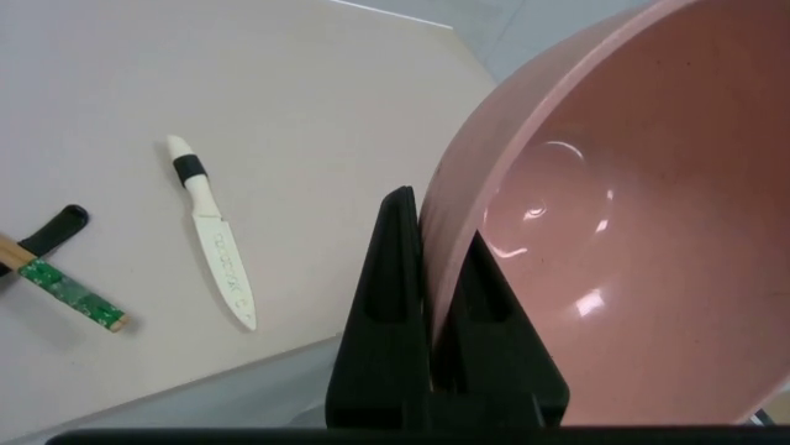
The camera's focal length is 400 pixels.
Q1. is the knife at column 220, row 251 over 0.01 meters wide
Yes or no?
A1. yes

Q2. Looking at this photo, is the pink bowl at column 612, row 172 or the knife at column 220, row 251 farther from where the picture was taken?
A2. the knife

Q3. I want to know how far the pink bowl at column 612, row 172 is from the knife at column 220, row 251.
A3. 0.297 meters

